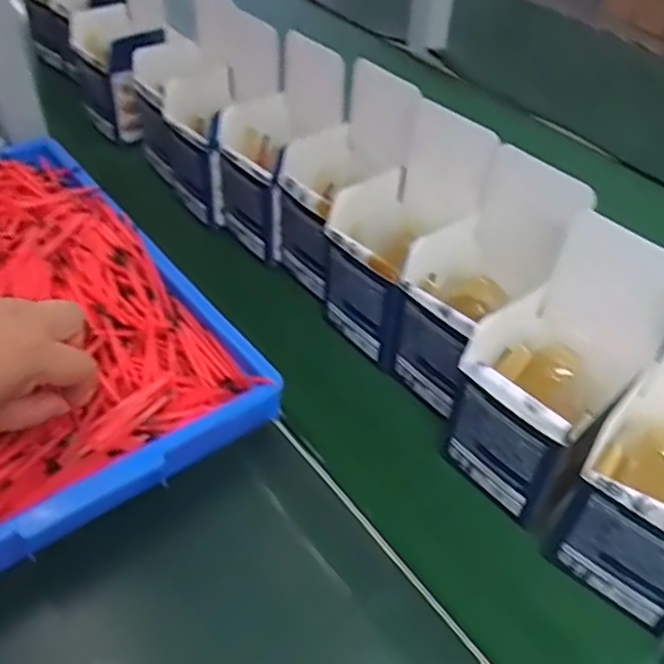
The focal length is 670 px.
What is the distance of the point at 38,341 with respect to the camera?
42.5 centimetres

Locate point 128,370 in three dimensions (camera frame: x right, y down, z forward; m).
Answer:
(-0.149, 0.028, 0.492)

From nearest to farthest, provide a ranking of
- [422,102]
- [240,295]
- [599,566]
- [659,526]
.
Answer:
[659,526] < [599,566] < [422,102] < [240,295]

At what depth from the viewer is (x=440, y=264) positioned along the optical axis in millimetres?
509

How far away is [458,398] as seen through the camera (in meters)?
0.446

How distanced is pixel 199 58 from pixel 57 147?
0.182 m

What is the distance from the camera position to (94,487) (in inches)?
15.81

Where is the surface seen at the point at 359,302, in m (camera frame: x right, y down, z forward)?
(0.021, -0.023, 0.532)

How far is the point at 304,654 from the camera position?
0.388 meters

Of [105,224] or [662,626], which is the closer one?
[662,626]

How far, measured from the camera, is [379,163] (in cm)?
58.2

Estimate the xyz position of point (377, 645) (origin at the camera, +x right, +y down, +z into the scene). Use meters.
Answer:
(0.027, 0.182, 0.392)

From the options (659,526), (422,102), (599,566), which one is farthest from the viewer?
(422,102)

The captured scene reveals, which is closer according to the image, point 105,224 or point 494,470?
point 494,470

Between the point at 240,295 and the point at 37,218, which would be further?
the point at 240,295

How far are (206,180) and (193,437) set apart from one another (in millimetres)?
318

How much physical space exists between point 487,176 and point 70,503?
13.77 inches

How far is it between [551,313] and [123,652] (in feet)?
1.112

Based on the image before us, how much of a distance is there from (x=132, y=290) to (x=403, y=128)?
25.3 centimetres

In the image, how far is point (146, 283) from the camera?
54.1 cm

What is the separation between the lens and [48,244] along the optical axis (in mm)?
527

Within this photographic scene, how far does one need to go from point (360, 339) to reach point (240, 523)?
18.2cm

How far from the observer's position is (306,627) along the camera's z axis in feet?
1.305
